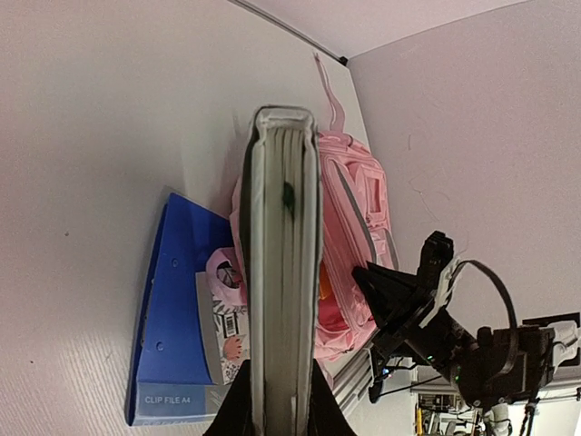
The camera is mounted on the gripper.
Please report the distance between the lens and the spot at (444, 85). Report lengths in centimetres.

71.7

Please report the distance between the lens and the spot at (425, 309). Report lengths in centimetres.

28.9

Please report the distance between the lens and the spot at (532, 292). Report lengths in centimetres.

61.9

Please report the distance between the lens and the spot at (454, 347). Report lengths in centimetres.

26.6

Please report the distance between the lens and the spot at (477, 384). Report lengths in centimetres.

20.1

